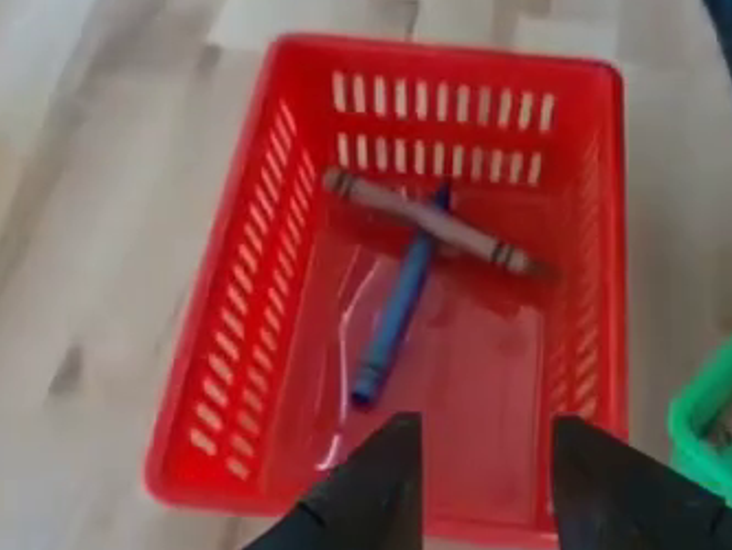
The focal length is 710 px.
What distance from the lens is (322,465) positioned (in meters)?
0.218

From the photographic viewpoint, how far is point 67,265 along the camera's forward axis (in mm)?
266

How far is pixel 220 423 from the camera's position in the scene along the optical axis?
19.6cm

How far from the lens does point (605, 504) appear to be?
77 mm

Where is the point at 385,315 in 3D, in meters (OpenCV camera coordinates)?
(0.007, 0.014, 0.236)

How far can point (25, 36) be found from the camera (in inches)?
12.84

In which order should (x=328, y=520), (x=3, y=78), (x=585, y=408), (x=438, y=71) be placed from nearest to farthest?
(x=328, y=520), (x=585, y=408), (x=438, y=71), (x=3, y=78)

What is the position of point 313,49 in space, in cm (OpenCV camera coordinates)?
(-1.6, -7.1, 23.3)

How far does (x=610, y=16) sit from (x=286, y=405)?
0.220 m

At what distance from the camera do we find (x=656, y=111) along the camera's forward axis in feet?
0.929

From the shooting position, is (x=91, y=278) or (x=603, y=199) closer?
(x=603, y=199)

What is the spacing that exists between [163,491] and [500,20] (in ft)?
0.798

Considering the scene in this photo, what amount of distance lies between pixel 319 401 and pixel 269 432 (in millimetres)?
19

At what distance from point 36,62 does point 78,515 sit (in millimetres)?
197

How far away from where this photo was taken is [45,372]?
245 millimetres

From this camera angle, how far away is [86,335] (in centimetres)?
25.1

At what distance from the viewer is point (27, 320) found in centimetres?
25.5

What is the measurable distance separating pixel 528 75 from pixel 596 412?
111mm

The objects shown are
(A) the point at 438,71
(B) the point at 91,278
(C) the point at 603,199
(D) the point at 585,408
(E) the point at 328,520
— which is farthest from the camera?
(B) the point at 91,278

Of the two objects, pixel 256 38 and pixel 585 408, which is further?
pixel 256 38

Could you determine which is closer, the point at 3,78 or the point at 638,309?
the point at 638,309

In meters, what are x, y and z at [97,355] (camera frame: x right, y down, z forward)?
(-0.090, 0.027, 0.247)

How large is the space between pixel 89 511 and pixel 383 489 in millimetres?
175
